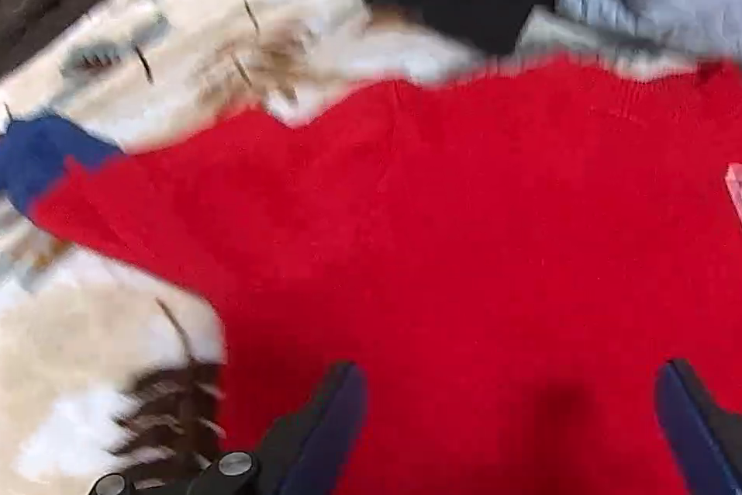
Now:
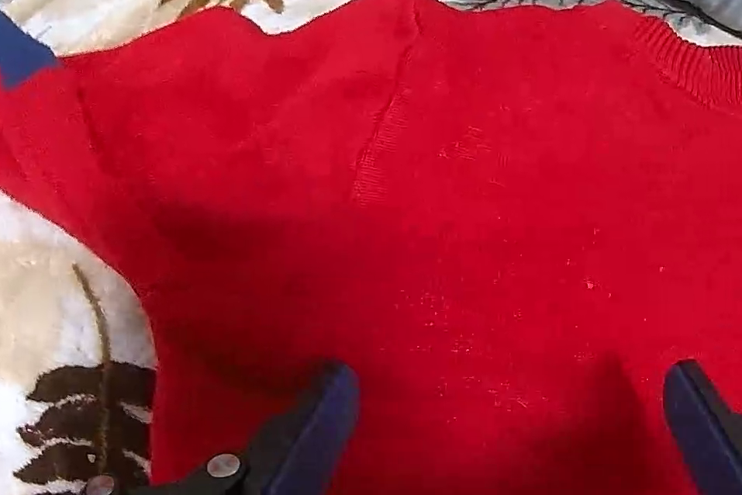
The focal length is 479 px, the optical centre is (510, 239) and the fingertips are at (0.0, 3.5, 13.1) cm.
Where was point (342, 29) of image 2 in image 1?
[344, 116]
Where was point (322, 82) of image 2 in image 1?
[333, 156]
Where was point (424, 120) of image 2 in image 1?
[411, 174]
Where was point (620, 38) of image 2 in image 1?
[568, 87]
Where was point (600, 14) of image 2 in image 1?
[549, 71]
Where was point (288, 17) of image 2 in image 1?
[302, 110]
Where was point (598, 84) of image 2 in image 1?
[553, 128]
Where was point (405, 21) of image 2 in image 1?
[392, 105]
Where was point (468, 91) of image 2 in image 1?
[442, 148]
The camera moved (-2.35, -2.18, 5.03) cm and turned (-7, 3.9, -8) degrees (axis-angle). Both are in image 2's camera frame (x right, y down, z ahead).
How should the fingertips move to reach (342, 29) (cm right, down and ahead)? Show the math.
Match in image 1: (344, 116)
Lens distortion: too large to triangulate
Depth ~ 16.9 cm
Right of the camera ~ -6.7 cm
Down from the camera ~ -8.4 cm
From the fingertips = (right, down, depth) - fingertips = (-6.7, -8.4, 16.9) - (0.0, 3.5, 13.1) = (-6.7, -11.9, 3.8) cm
Between the fingers? no
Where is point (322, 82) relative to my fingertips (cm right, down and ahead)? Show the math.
Match in image 1: (333, 156)
Lens distortion: too large to triangulate
Depth ~ 15.1 cm
Right of the camera ~ -6.6 cm
Down from the camera ~ -5.5 cm
From the fingertips = (right, down, depth) - fingertips = (-6.6, -5.5, 15.1) - (0.0, 3.5, 13.1) = (-6.6, -9.0, 2.0) cm
Between the fingers? no
